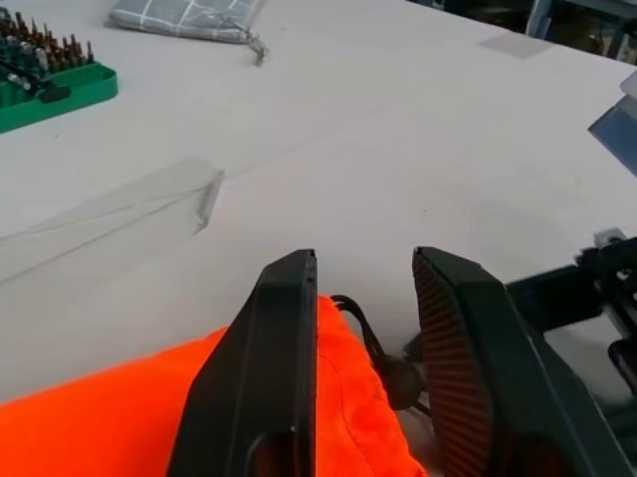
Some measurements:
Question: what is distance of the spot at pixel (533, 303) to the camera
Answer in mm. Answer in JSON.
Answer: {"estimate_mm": 183}

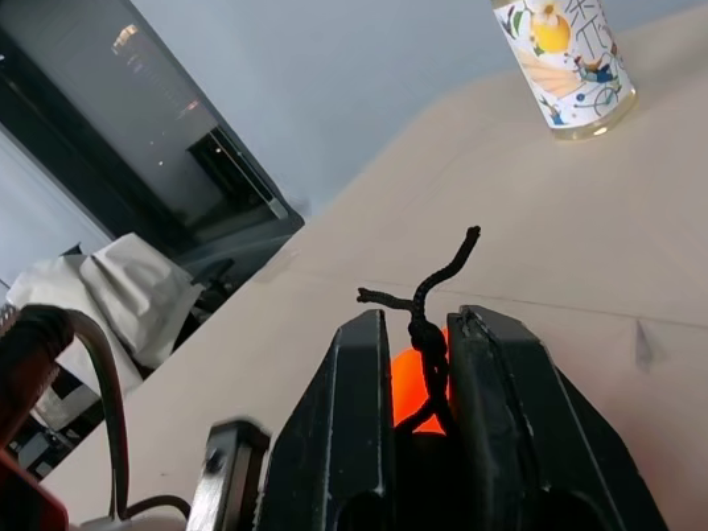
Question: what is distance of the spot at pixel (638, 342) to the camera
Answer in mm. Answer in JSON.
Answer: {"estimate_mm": 234}

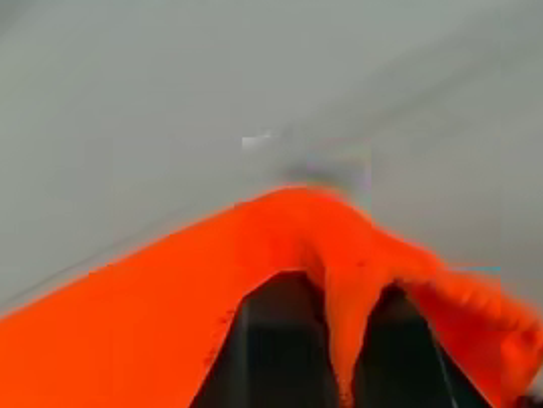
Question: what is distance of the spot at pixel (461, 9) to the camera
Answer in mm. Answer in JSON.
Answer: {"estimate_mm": 313}

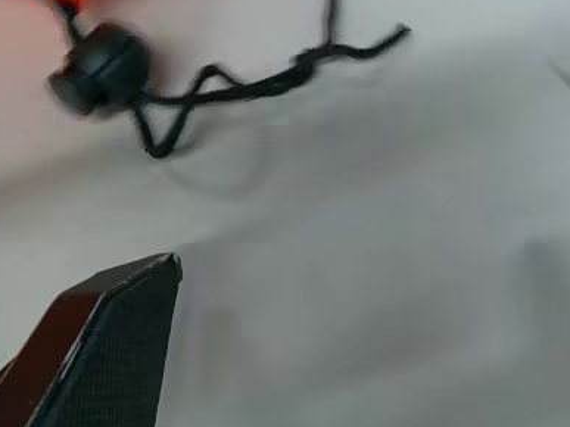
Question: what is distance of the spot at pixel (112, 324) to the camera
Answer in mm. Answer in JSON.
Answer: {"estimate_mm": 75}

